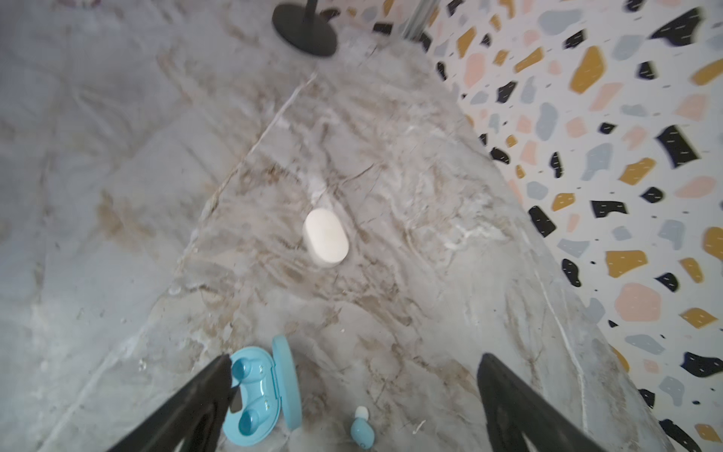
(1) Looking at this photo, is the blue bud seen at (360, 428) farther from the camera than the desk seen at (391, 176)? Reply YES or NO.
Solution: NO.
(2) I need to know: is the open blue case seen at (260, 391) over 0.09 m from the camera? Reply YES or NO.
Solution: YES.
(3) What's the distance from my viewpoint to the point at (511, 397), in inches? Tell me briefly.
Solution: The point at (511, 397) has a depth from the camera of 3.0 in.
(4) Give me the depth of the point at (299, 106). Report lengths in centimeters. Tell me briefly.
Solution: Seen from the camera, the point at (299, 106) lies at a depth of 36.7 cm.
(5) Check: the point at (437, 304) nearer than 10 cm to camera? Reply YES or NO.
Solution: NO.
